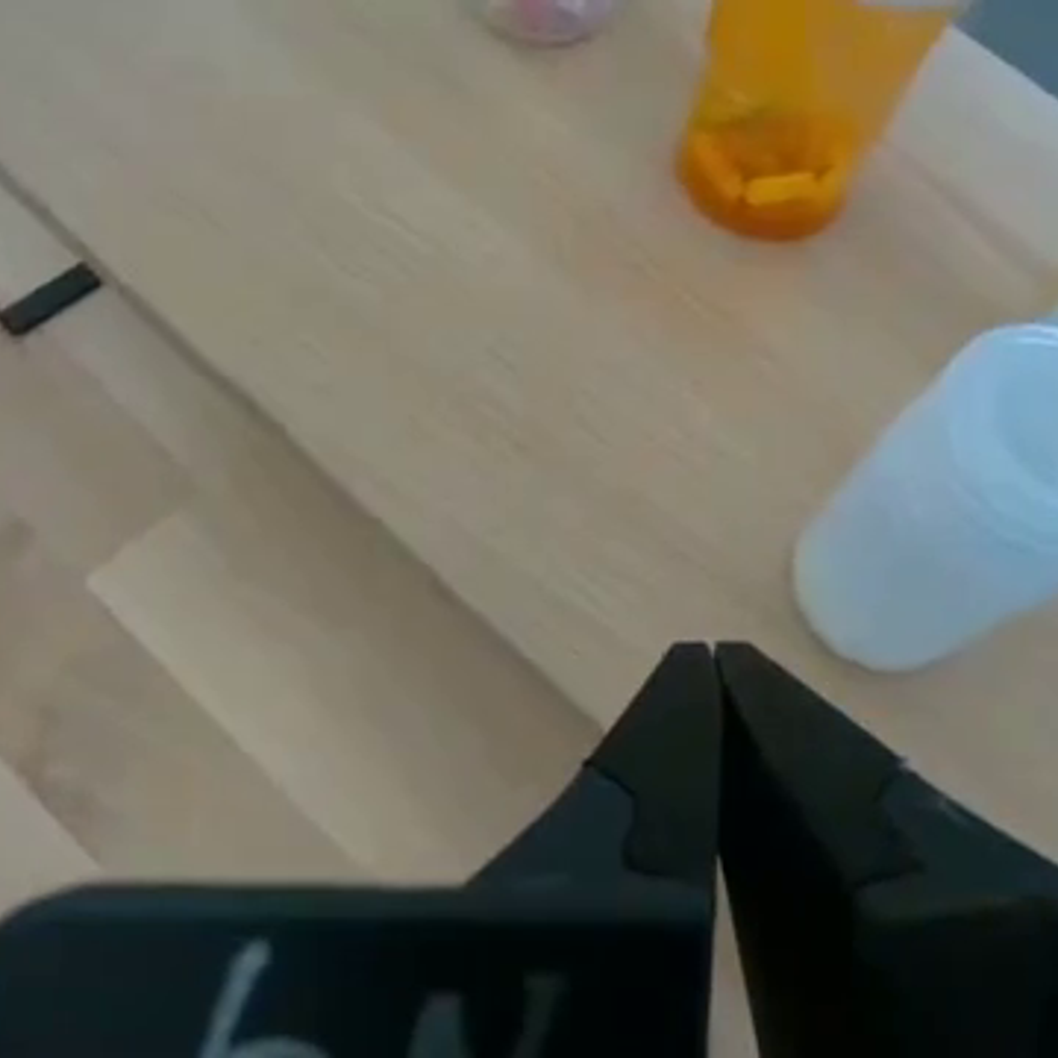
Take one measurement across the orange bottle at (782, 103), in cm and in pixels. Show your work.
True span ≈ 3.8 cm
Opposite edges: (697, 85), (887, 126)
Span in pixels = √((887 − 697)² + (126 − 85)²) = 194 px
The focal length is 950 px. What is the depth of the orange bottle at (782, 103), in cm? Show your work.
Distance from the camera = focal length × true span ÷ span in pixels = 950 × 3.8 ÷ 194 = 18.6 cm
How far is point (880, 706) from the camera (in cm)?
16.4
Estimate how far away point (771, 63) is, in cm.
17.0
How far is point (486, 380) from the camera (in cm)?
18.0
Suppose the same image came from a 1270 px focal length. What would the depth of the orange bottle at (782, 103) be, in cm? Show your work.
Distance from the camera = focal length × true span ÷ span in pixels = 1270 × 3.8 ÷ 194 = 24.9 cm
